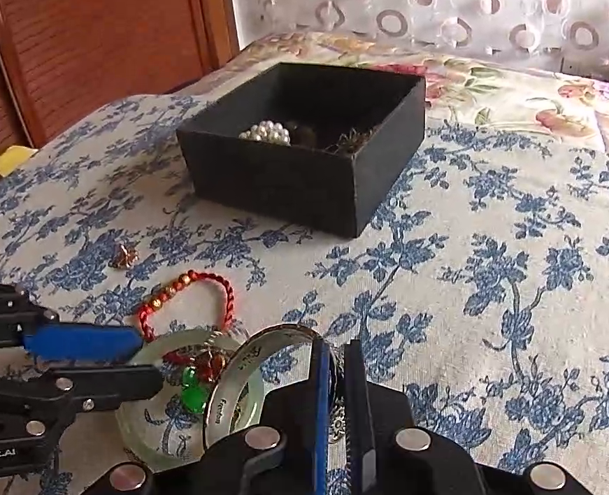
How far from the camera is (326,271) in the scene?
23.4 cm

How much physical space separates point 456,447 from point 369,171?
180 millimetres

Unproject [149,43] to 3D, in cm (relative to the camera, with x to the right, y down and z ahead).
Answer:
(-47.0, -60.1, 112.1)

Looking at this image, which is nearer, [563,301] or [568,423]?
[568,423]

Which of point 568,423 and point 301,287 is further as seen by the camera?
point 301,287

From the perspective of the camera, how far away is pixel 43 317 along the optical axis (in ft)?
0.580

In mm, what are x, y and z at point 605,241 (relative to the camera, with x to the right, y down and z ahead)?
(184, -4, 218)

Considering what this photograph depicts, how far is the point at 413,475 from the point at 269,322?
0.480ft

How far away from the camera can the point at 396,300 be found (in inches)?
8.36

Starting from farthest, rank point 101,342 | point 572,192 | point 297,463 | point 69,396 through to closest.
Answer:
point 572,192, point 101,342, point 69,396, point 297,463

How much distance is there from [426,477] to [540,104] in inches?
45.69

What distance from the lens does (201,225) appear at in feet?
0.917

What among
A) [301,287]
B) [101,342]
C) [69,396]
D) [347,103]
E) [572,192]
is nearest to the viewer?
[69,396]

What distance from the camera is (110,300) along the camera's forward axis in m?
0.238

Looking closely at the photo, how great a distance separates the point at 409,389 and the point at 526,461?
61mm

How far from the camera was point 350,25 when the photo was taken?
199.1cm

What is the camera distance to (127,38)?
1044 millimetres

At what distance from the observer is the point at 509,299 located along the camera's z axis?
20.1cm

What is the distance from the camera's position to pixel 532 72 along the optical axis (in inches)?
42.76

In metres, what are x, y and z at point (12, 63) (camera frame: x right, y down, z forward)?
(-0.666, -0.408, 0.742)

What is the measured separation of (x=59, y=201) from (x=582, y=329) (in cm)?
39.5

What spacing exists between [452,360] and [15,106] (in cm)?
103.0
